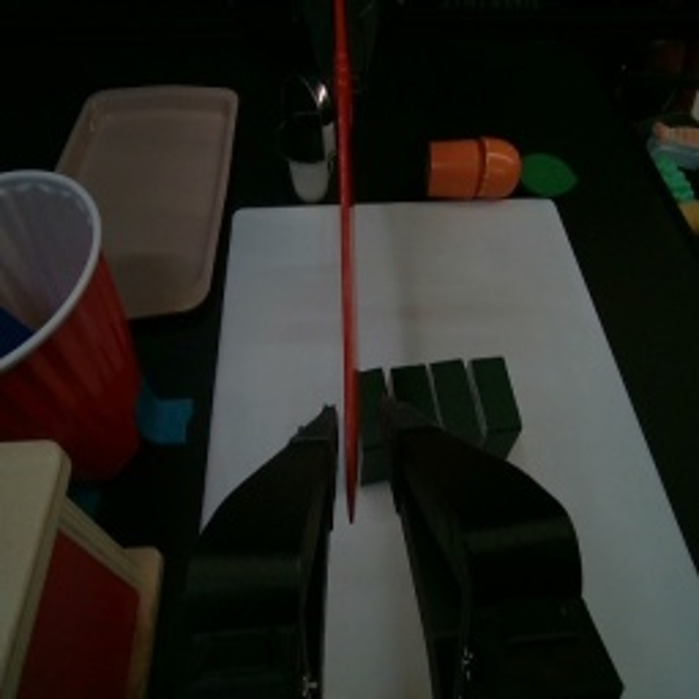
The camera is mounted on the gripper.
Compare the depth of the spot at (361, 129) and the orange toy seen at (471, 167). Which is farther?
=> The spot at (361, 129).
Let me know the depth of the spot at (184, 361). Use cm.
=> 28.3 centimeters.
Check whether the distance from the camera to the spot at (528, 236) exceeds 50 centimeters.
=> No.
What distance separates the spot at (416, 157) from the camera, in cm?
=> 38.5 centimeters.
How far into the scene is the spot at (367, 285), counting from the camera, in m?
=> 0.311 meters.
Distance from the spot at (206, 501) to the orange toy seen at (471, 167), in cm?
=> 27.0 centimeters.
